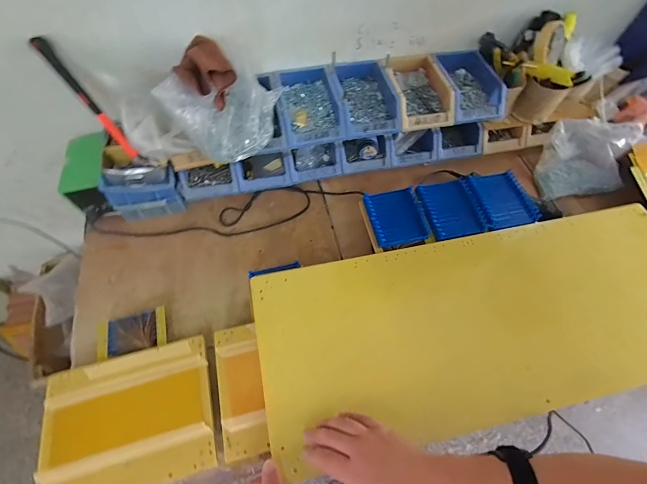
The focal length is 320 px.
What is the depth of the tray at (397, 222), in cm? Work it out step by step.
Endpoints: (388, 191), (406, 246)
Physical size: about 11.5 cm
Size in pixels = sqrt((406 - 388)^2 + (246 - 191)^2) = 58 px
Depth = focal length * physical size / size in pixels = 320 * 11.5 / 58 = 63.4 cm
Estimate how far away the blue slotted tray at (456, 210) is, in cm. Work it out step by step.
Endpoints: (416, 188), (487, 229)
Physical size: about 16.8 cm
Size in pixels = sqrt((487 - 416)^2 + (229 - 188)^2) = 82 px
Depth = focal length * physical size / size in pixels = 320 * 16.8 / 82 = 65.6 cm
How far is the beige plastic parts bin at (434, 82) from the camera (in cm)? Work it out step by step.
Endpoints: (412, 55), (432, 128)
Physical size: about 17.3 cm
Size in pixels = sqrt((432 - 412)^2 + (128 - 55)^2) = 76 px
Depth = focal length * physical size / size in pixels = 320 * 17.3 / 76 = 72.8 cm
